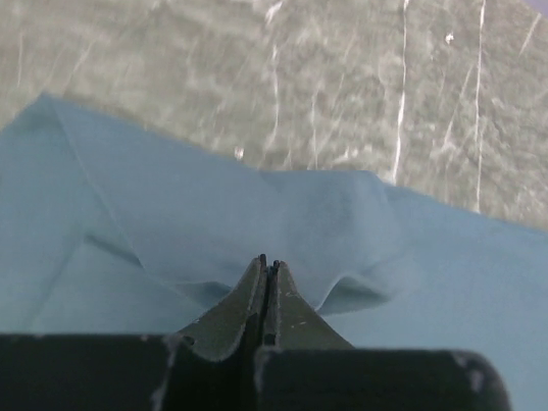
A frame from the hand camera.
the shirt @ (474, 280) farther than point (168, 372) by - 35.9 cm.
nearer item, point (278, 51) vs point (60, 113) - Point (60, 113).
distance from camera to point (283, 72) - 32.3 cm.
